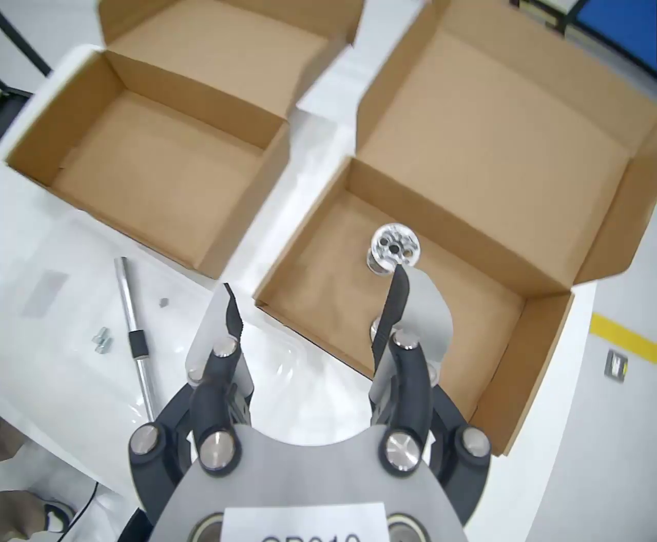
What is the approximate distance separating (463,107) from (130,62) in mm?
464

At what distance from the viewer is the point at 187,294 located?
0.328 metres

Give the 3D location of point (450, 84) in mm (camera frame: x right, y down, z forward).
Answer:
(169, -234, 302)

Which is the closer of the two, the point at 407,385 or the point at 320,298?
the point at 407,385

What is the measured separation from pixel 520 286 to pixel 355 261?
226mm

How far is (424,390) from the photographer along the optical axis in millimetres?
70

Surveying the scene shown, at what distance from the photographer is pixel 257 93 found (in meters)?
0.319

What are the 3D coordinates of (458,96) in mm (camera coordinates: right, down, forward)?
(179, -217, 301)

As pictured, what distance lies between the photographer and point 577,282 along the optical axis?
0.887 ft

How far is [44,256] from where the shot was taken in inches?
12.84

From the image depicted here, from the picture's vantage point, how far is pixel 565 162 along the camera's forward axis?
28.2 cm

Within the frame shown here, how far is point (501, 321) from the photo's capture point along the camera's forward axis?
334mm

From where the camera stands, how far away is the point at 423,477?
52 mm

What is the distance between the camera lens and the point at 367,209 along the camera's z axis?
0.362 m

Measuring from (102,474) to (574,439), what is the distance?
25.82 inches

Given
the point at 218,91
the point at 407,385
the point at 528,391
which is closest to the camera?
the point at 407,385

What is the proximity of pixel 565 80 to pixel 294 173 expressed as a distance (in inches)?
14.65

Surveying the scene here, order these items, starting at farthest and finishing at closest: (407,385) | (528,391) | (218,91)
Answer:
(218,91)
(528,391)
(407,385)

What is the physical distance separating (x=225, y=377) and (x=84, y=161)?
470mm

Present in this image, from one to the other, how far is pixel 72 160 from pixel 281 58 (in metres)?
0.351

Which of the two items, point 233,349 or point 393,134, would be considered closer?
point 233,349

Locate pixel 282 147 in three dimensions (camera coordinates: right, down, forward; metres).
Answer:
(-0.049, -0.153, 0.319)
